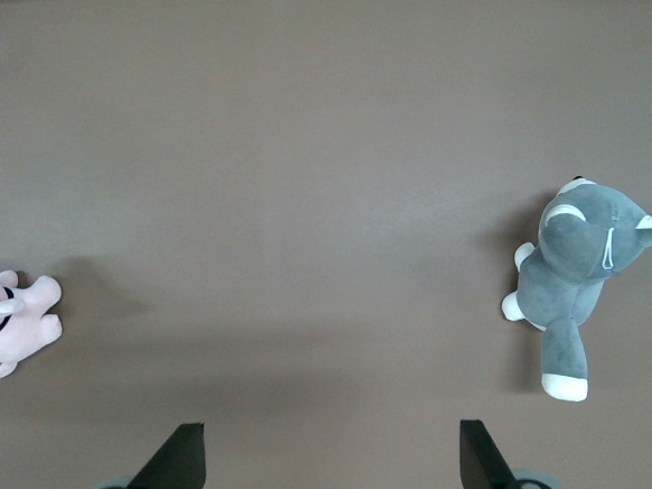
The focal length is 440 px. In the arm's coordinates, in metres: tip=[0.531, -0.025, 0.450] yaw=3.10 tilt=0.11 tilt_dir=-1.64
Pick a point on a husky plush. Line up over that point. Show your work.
Husky plush: at (594, 232)
Spot straight below the gripper: (350, 309)
Gap right in the picture ≈ 0.272 m
Gap up in the picture ≈ 0.097 m
Picture right, in the arm's axes = (cos(yaw), sin(yaw)) = (cos(3.10), sin(3.10)) = (-0.999, 0.042)
Picture up, in the arm's axes = (-sin(yaw), cos(yaw)) = (-0.042, -0.999)
Move = gap right * picture right + gap up * picture up = 0.272 * (-0.999, 0.042) + 0.097 * (-0.042, -0.999) = (-0.276, -0.085) m
Target = tip + move = (0.531, -0.025) + (-0.276, -0.085) = (0.255, -0.110) m
Distance to move = sqrt((-0.276)^2 + (-0.085)^2) = 0.289 m
Lined up already (within 0.02 m)? 0.289 >= 0.02, so no
